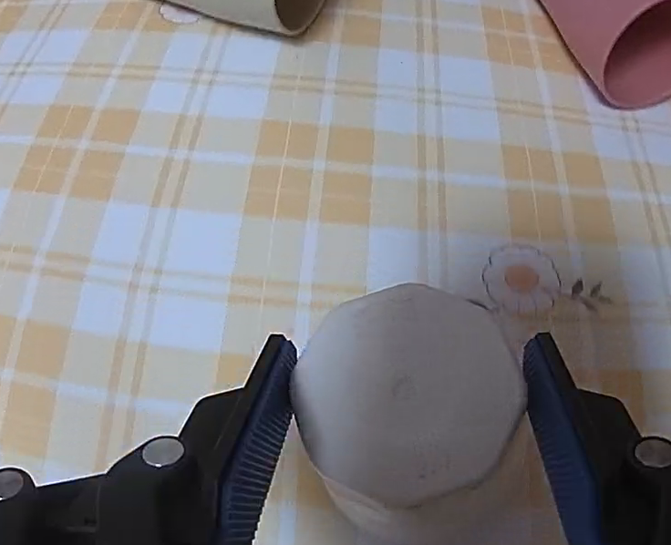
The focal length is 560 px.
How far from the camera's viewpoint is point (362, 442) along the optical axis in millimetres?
100

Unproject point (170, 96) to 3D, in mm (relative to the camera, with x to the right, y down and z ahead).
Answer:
(-77, -78, 239)

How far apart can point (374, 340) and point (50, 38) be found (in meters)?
0.257

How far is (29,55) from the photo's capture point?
9.84 inches

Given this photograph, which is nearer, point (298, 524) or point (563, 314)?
point (298, 524)

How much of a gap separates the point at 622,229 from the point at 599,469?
0.574 ft

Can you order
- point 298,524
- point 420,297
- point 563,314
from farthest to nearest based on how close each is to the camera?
point 563,314
point 298,524
point 420,297

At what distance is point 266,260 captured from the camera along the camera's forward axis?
0.205 meters

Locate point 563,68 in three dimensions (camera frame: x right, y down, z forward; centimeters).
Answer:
(11.8, -10.5, 26.2)

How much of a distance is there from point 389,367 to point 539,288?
11.9 cm

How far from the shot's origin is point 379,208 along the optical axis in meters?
0.217

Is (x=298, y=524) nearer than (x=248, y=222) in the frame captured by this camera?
Yes

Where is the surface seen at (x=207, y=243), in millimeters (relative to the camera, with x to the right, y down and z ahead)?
(-48, -10, 207)

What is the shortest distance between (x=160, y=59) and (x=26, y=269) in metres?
0.120

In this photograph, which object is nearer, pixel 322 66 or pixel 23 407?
pixel 23 407

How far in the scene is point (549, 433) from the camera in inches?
3.69

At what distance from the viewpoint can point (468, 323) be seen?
0.110 metres

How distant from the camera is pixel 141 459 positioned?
79 mm

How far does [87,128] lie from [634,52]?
284 mm

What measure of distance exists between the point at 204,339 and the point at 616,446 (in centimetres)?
14.3

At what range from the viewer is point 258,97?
24.0 cm

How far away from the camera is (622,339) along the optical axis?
0.639 feet

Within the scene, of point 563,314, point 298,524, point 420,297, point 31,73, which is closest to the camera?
point 420,297
